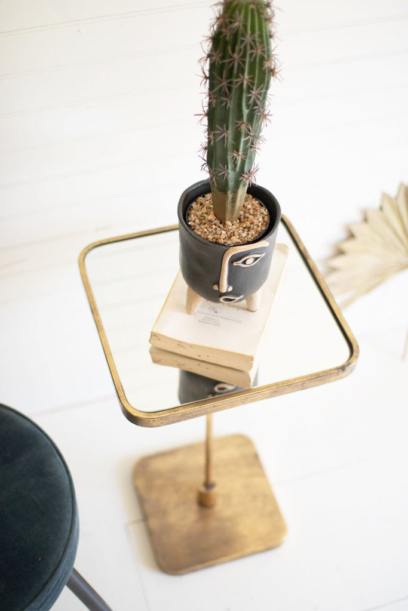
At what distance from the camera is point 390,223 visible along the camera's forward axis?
1298 mm

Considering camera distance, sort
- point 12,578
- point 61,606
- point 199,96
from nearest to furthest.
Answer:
point 12,578 < point 199,96 < point 61,606

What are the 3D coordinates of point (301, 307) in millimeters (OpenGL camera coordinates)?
(188, -4, -991)

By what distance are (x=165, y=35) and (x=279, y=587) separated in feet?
4.03

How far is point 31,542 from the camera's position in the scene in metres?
0.82

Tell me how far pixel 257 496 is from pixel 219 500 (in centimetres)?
10

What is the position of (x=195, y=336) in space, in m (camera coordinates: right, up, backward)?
(-0.01, -0.05, -0.83)

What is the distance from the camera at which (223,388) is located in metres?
0.85

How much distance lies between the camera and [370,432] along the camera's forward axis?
151cm

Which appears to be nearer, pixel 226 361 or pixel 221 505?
pixel 226 361

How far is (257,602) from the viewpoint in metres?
1.22

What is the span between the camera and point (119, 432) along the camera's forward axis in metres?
1.50

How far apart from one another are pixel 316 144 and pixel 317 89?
126 mm

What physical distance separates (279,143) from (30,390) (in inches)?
37.2

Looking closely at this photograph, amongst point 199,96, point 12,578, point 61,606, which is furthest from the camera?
point 61,606

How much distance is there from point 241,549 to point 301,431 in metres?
0.38

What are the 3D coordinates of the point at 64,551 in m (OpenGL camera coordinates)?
(-0.22, -0.39, -0.81)

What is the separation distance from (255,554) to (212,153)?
104 centimetres

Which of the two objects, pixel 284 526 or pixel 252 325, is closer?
pixel 252 325

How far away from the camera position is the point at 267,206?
0.79 metres

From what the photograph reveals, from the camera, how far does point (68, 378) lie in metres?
1.46

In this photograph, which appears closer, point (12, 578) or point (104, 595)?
point (12, 578)

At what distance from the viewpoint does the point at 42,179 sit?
3.34ft
